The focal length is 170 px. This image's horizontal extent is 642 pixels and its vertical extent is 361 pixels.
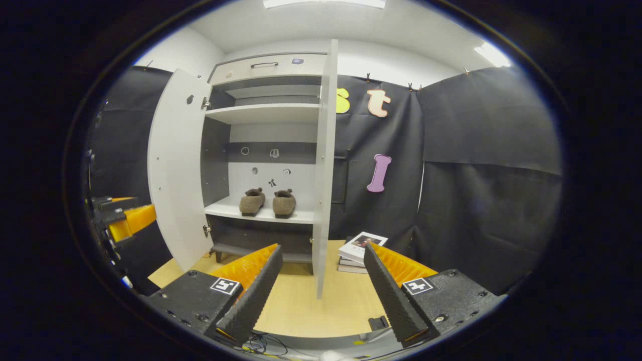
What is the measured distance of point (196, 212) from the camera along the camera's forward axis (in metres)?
0.48

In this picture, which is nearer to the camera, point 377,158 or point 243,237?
point 243,237

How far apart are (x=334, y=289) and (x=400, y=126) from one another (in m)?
1.22

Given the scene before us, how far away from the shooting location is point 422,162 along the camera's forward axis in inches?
41.73

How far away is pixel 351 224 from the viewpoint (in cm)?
114.1

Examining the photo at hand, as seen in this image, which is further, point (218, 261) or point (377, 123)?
point (377, 123)

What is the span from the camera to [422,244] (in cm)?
100.9

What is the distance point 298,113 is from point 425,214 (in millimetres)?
1168

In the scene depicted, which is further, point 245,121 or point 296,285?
point 245,121

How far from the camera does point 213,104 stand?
1.608 ft

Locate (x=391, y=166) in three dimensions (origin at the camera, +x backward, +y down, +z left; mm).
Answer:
(-1072, -146, -518)

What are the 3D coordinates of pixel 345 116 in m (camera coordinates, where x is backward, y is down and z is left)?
(-1.014, -0.532, -0.173)

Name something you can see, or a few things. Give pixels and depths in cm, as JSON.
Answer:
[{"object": "wooden floor", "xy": [301, 300], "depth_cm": 44.7}]

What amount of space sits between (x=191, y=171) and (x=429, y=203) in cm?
141.5

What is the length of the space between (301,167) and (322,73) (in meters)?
0.53

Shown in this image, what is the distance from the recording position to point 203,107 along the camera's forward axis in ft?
1.41

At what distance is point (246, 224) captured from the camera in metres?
0.83

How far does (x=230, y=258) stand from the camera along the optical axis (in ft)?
2.09
